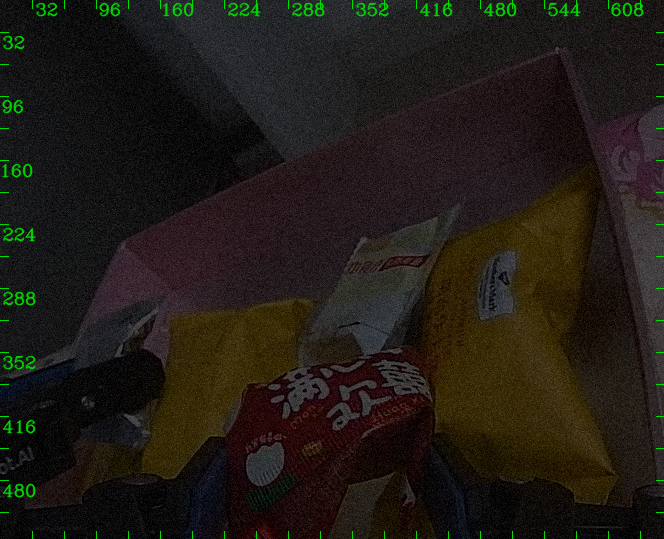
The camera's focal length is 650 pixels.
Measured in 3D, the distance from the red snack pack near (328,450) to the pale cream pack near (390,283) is 0.104 m.
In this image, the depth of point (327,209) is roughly 0.314 m.
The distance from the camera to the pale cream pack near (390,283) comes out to 0.217 m.
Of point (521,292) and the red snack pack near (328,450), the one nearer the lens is the red snack pack near (328,450).
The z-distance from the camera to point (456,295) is 0.183 m.
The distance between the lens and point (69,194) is 0.794 m.
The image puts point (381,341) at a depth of 0.201 m.
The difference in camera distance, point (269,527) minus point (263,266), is -0.220 m.
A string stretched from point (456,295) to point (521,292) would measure 0.020 m.
